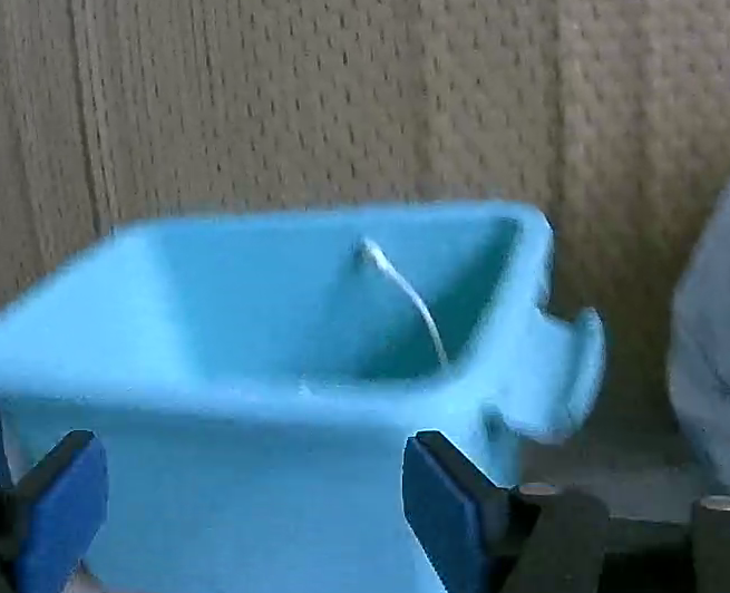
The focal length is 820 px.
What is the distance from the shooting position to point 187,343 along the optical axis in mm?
507

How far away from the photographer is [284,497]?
0.32 metres

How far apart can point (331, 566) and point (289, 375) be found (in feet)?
0.56

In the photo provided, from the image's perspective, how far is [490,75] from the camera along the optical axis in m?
0.49

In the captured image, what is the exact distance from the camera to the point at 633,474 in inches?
17.59

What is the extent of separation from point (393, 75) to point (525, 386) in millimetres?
254

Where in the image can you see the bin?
(253,450)

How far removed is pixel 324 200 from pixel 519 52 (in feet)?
0.52

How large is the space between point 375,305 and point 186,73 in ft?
0.71

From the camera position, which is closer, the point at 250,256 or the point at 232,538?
the point at 232,538

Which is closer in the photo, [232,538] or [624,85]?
[232,538]

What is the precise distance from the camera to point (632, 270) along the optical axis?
1.604ft

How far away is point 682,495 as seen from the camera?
416 millimetres

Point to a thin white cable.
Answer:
(382, 264)

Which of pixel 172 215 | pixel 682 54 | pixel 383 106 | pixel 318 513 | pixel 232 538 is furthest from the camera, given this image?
pixel 172 215

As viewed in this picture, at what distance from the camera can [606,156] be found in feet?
1.57

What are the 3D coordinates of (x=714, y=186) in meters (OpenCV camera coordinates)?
(0.210, -0.063, 0.463)

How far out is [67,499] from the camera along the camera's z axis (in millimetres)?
108

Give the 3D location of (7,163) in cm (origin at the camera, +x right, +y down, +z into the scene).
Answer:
(-27.9, -10.4, 60.3)
